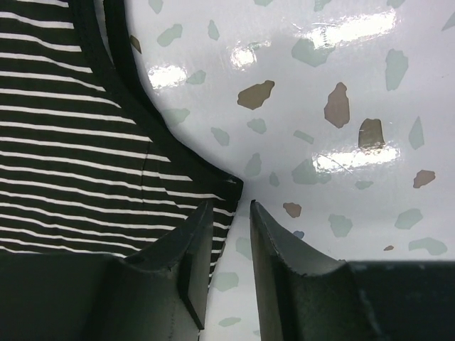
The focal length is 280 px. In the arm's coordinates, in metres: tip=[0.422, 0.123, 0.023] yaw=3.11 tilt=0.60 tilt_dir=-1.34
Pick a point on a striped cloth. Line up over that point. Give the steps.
Striped cloth: at (90, 184)
Spot straight below the gripper: (233, 202)
Gap right in the picture ≈ -0.085 m
Gap up in the picture ≈ 0.007 m
Picture right, in the arm's axes = (cos(yaw), sin(yaw)) = (cos(3.11), sin(3.11)) = (-1.000, 0.032)
Picture up, in the arm's axes = (-sin(yaw), cos(yaw)) = (-0.032, -1.000)
Move = gap right * picture right + gap up * picture up = -0.085 * (-1.000, 0.032) + 0.007 * (-0.032, -1.000) = (0.085, -0.010) m
Goal = tip + move = (0.422, 0.123) + (0.085, -0.010) = (0.507, 0.113) m
Length of the move = sqrt(0.085^2 + (-0.010)^2) = 0.086 m
Lined up already (within 0.02 m)? 0.086 >= 0.02, so no
